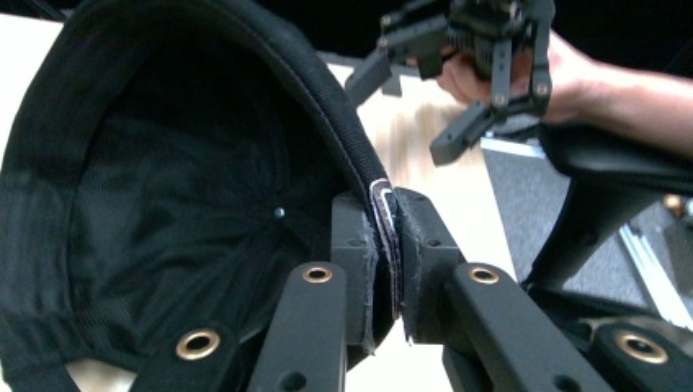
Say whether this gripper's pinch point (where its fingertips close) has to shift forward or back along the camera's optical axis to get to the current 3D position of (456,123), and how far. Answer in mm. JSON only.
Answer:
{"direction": "forward", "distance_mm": 86}

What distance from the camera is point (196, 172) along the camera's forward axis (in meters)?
0.207

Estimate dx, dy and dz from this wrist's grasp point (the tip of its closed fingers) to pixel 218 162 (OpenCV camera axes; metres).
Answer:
(-0.085, -0.027, 0.094)

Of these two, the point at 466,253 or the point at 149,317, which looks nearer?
the point at 149,317

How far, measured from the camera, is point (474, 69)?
0.820 feet

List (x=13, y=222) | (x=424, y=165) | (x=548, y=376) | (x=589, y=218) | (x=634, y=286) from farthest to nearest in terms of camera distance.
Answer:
(x=634, y=286)
(x=589, y=218)
(x=424, y=165)
(x=13, y=222)
(x=548, y=376)

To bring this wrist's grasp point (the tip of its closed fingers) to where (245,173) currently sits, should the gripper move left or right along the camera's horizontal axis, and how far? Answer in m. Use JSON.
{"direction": "left", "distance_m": 0.069}

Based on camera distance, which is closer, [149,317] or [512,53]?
[149,317]

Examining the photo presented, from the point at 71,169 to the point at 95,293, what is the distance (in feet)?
0.229

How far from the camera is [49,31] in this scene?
1.115 ft

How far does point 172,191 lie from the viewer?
0.665 feet

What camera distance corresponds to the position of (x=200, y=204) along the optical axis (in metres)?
0.210

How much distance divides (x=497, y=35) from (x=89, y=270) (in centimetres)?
27.4

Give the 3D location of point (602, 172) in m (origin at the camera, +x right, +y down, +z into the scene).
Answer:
(0.224, -0.021, 0.309)

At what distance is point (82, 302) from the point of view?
194mm

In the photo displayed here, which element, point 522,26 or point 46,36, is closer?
point 522,26

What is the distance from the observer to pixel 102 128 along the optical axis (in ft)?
0.612

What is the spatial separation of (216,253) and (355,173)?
0.493 feet

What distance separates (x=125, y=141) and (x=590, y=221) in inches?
18.22

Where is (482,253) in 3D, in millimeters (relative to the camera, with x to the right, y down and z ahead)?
(96, 41, 249)

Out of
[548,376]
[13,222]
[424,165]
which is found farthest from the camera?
[424,165]

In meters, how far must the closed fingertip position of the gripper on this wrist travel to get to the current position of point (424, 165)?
0.193

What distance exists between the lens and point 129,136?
0.629 feet

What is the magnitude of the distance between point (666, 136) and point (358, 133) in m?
0.348

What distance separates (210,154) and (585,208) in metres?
0.402

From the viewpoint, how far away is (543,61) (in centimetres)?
20.1

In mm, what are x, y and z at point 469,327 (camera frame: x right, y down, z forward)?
(22, 23, 63)
